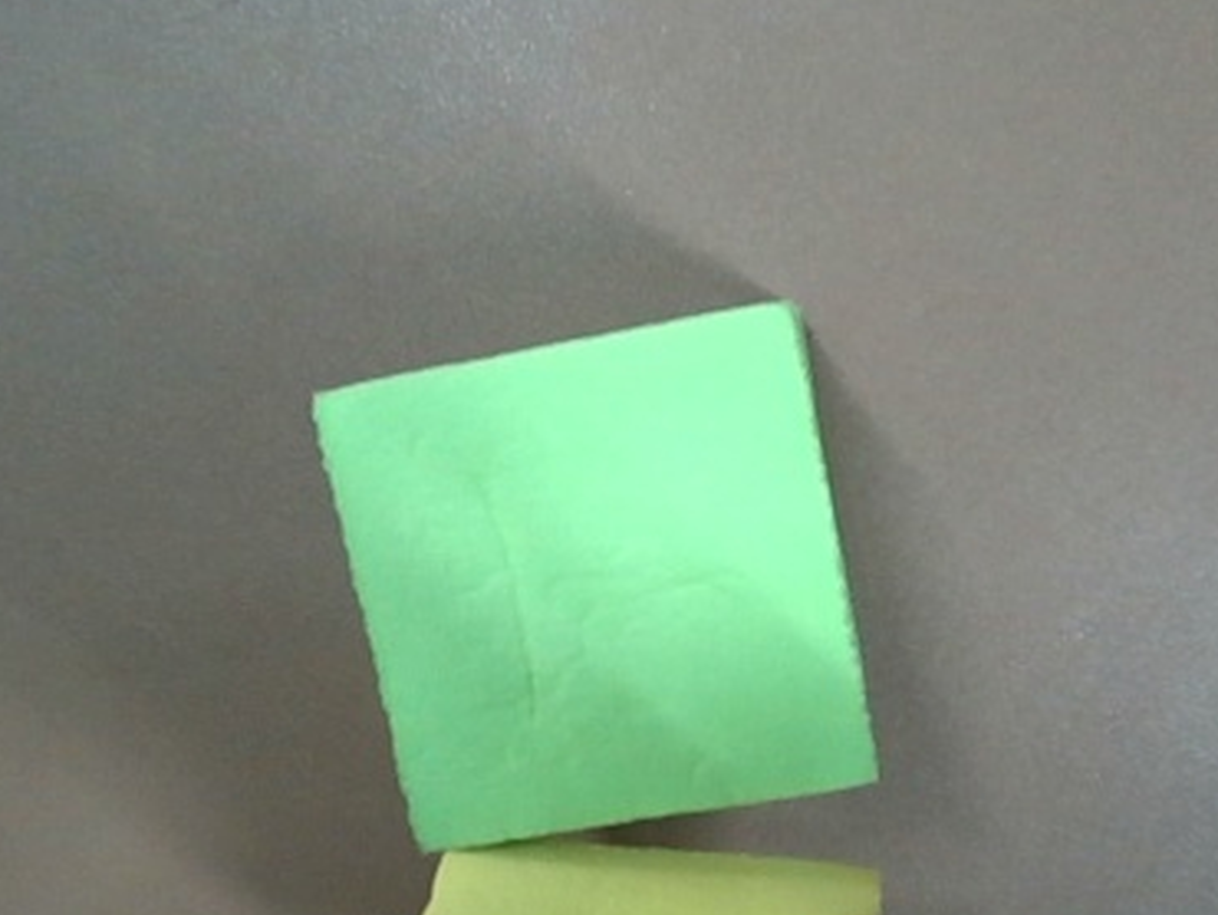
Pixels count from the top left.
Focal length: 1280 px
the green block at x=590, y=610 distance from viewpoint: 15.6 centimeters.
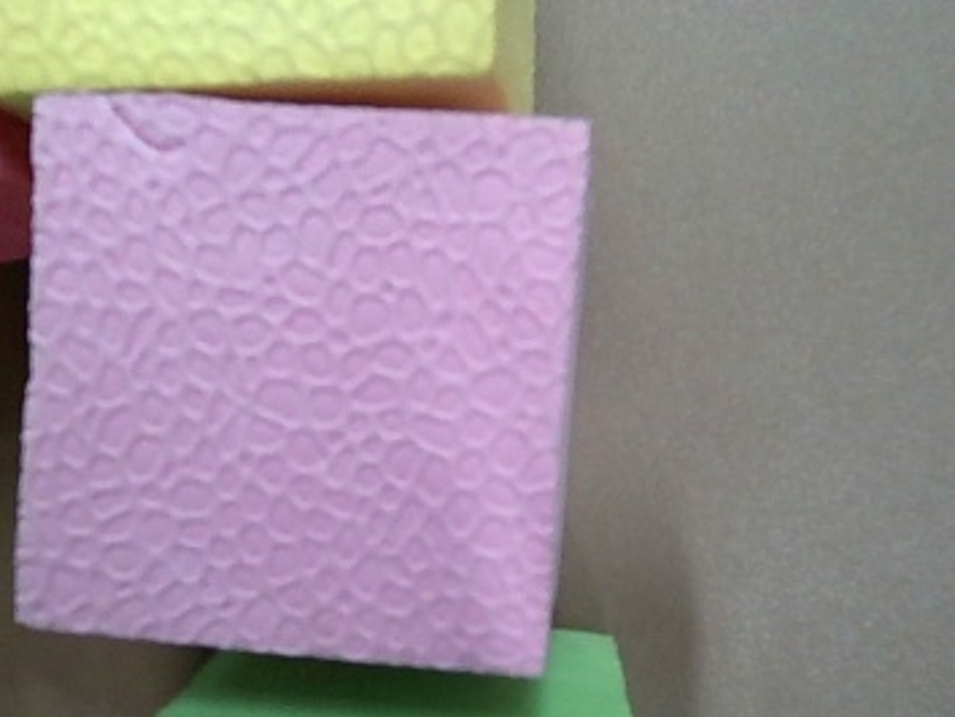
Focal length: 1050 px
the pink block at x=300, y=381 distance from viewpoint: 11.4 centimeters.
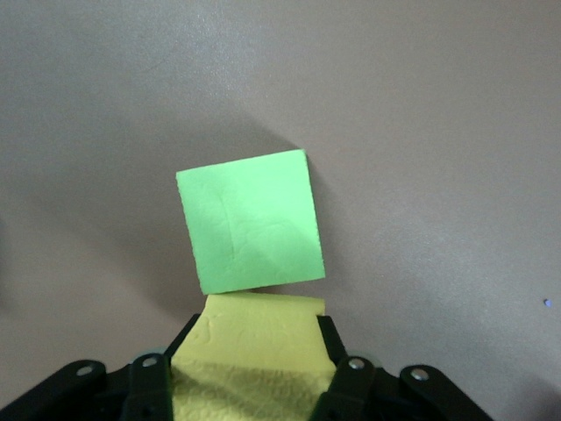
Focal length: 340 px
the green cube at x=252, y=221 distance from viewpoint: 15.5 centimeters.
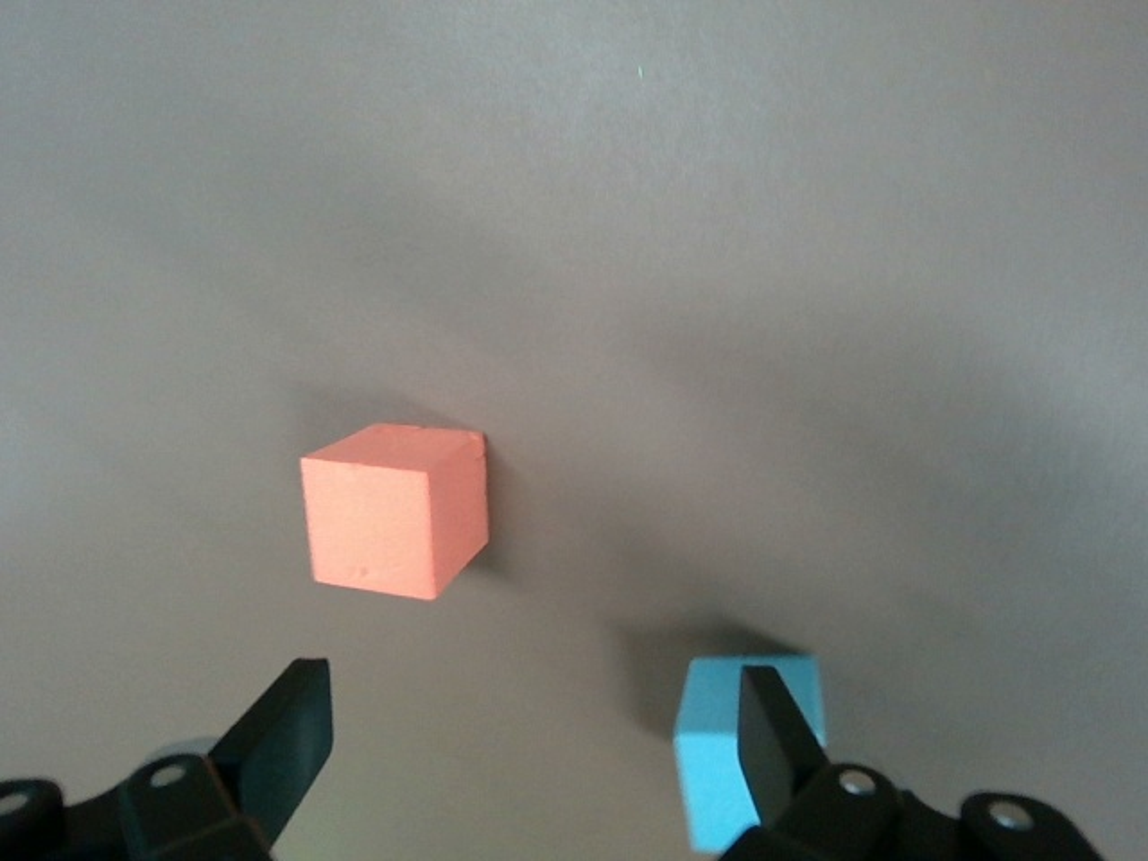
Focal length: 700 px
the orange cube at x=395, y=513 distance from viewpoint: 29.2 centimeters.
